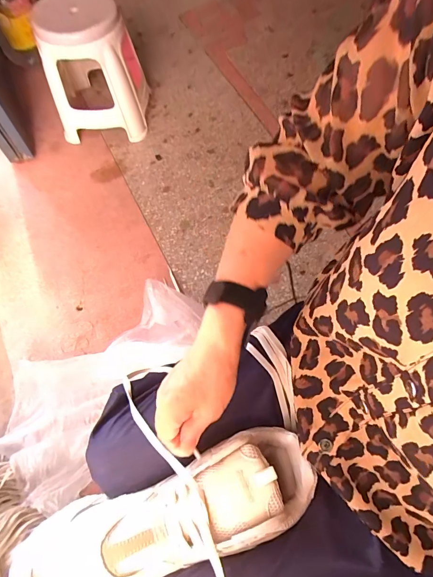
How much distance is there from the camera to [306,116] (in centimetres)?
27.8

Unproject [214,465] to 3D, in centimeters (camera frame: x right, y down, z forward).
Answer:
(-0.1, 17.1, 30.4)

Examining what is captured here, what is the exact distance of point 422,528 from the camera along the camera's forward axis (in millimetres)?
277

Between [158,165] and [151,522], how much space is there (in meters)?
1.204

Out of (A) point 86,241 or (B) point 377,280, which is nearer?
(B) point 377,280

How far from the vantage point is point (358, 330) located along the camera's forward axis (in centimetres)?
23.3

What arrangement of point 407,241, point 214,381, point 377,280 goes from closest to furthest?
point 407,241 < point 377,280 < point 214,381

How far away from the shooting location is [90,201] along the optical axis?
3.976 feet

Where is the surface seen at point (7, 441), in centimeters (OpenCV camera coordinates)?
(-48.9, 36.2, 76.6)

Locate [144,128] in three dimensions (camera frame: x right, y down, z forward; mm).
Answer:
(-265, -581, 1361)

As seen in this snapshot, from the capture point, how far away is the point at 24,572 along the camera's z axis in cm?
32.0

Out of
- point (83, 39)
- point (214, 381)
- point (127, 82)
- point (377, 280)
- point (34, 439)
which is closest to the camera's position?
point (377, 280)

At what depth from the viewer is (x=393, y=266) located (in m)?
0.194

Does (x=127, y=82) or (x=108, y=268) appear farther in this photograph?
(x=127, y=82)

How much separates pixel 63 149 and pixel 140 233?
525 mm

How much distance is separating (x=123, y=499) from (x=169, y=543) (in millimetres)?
75

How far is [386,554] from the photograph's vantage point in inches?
10.82

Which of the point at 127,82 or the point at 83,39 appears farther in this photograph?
the point at 127,82

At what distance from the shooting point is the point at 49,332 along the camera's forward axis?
948mm

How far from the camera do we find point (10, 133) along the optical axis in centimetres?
121.7

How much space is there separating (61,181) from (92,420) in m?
0.860

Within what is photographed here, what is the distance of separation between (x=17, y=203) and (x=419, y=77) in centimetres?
128.2

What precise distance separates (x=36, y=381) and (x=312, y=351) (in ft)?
2.534
